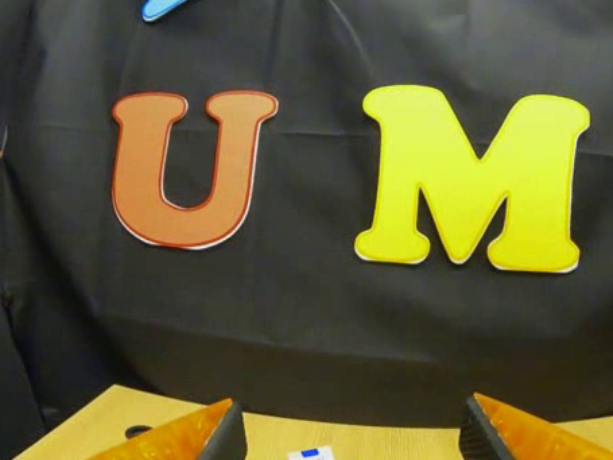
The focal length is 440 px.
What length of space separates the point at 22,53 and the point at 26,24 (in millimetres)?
75

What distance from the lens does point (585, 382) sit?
0.587 m

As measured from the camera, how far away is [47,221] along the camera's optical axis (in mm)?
683

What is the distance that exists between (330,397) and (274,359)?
0.392 feet

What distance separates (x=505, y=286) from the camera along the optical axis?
592mm

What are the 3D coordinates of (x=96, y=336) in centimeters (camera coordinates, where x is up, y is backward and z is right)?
(-22.1, -71.6, -39.7)

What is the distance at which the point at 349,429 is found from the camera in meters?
0.685

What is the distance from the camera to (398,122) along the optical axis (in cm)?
60.4

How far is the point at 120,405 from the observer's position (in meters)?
0.651

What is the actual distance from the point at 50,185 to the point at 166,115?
259 millimetres

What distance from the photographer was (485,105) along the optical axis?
572mm

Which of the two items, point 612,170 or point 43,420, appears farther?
point 43,420

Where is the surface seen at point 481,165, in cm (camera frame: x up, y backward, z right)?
(10.8, -58.3, 25.3)

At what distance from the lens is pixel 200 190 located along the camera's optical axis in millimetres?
674

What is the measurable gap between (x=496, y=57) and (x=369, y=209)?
1.097 feet

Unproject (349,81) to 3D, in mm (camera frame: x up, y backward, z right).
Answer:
(257, -620, 61)

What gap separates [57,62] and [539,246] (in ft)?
2.966

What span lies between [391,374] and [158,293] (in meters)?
0.407

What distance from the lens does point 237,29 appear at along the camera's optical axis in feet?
2.128
